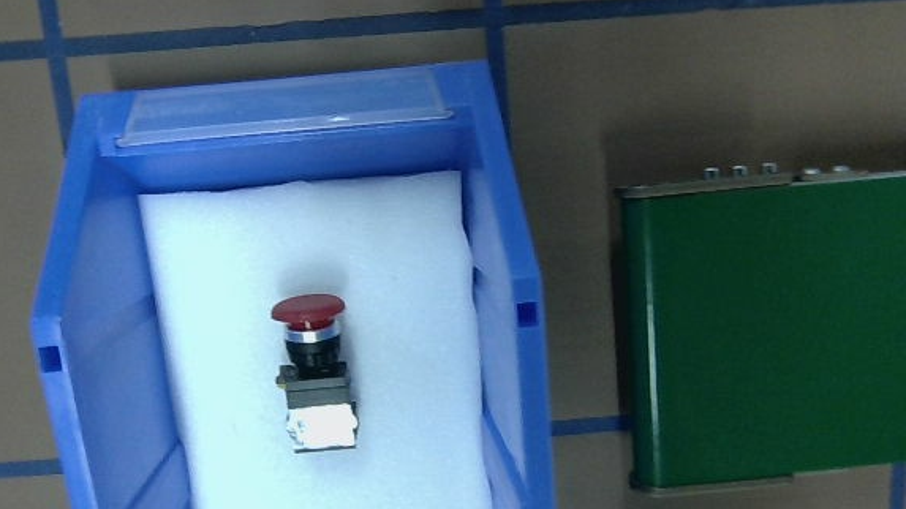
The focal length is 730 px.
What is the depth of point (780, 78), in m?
0.412
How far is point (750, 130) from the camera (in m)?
0.417
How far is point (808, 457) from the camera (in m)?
0.384
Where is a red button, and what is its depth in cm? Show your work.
Position in the image: (310, 310)
Edges: (272, 312), (340, 312)
Span in pixels = 340 - 272 = 68 px
Physical span ≈ 3.4 cm
Depth = focal length * physical span / span in pixels = 730 * 3.4 / 68 = 36.5 cm
